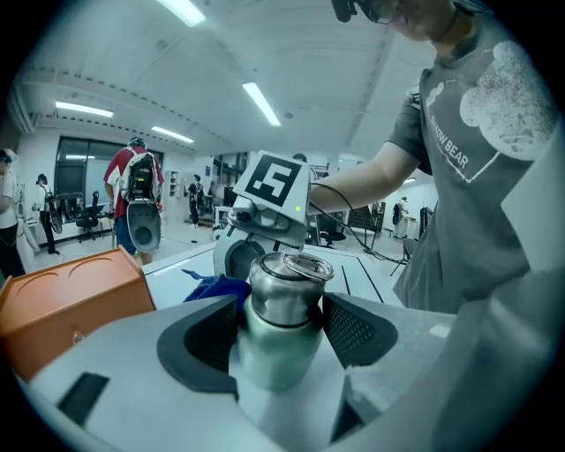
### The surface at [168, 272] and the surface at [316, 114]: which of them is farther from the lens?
surface at [316, 114]

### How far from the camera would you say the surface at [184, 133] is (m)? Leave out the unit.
2.91

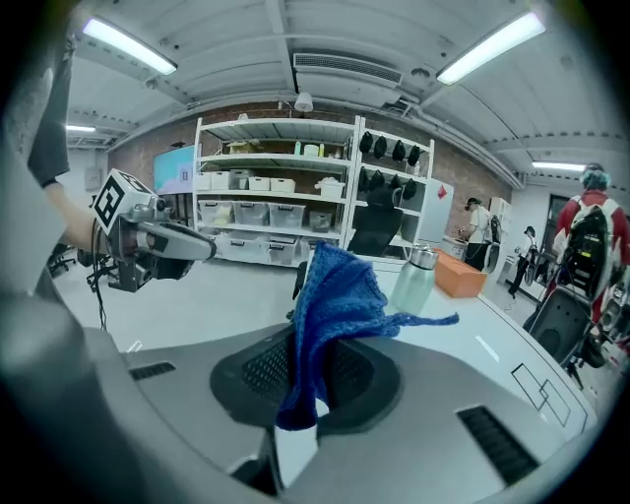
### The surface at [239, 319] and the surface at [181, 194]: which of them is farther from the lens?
surface at [181, 194]

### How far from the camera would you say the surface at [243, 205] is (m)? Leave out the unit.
1.68

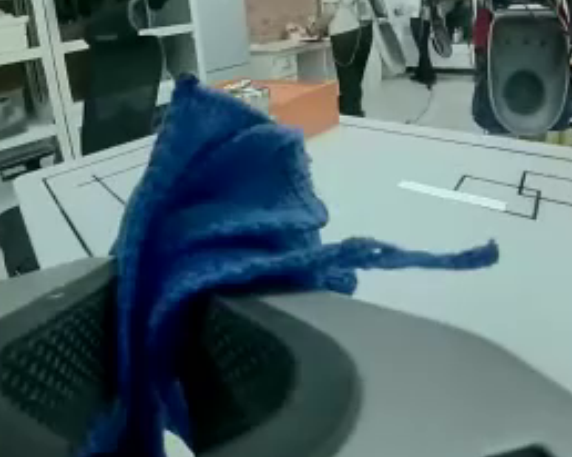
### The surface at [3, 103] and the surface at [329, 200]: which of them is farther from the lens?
surface at [3, 103]

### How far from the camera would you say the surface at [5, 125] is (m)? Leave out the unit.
1.19

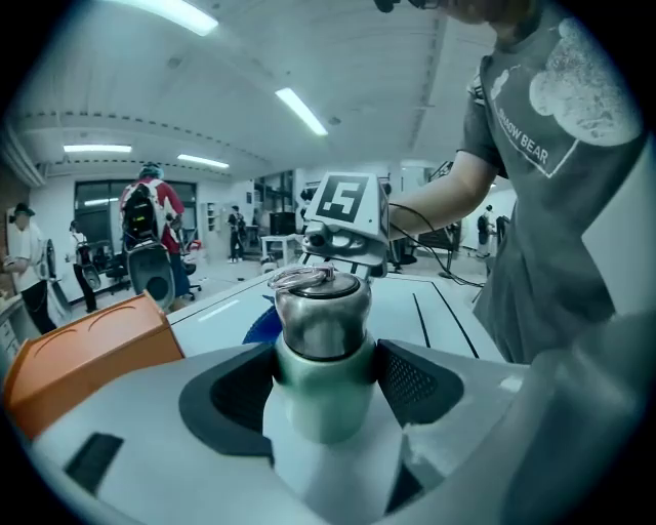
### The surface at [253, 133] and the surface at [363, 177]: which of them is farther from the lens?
surface at [253, 133]

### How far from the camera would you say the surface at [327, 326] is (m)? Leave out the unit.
0.07

